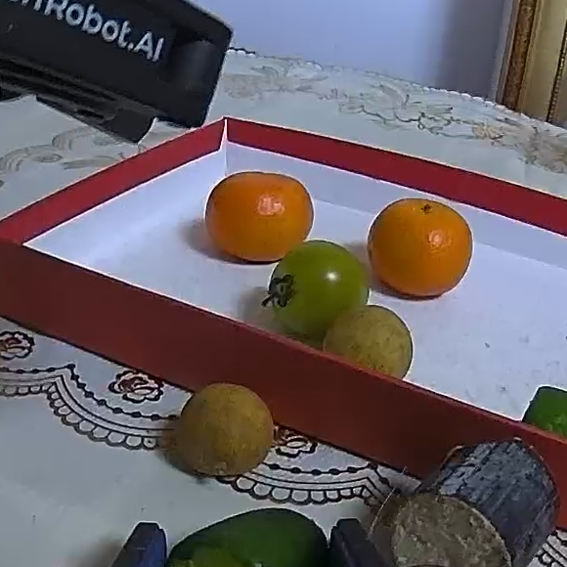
> distance from camera to the yellow fruit near (225, 432)? Measure in cm.
19.2 centimeters
> What width must the gripper clear to close on the yellow fruit near (225, 432)? Measure in cm.
2.7 centimeters
> I'd like the distance from the camera to the green fruit near (317, 283). Measure in cm.
24.4 centimeters
